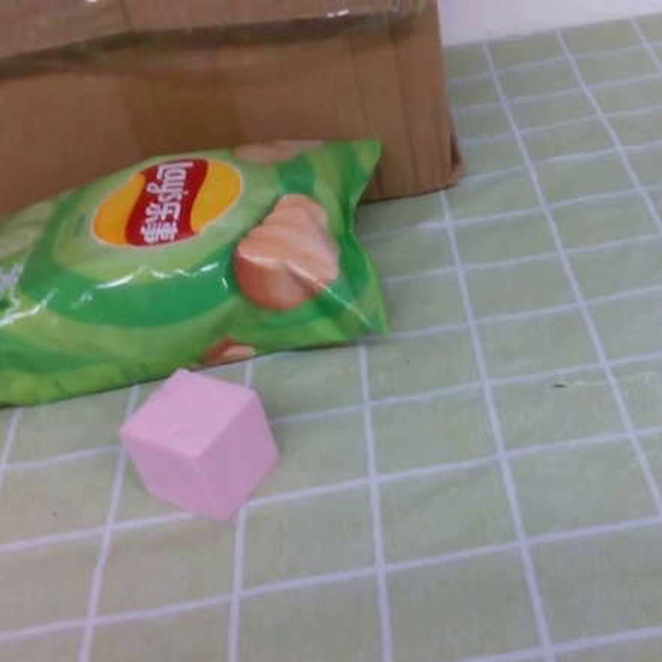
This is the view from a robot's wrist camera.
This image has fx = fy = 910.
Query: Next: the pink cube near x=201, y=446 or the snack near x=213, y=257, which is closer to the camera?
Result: the pink cube
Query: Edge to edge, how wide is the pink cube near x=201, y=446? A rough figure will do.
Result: approximately 5 centimeters
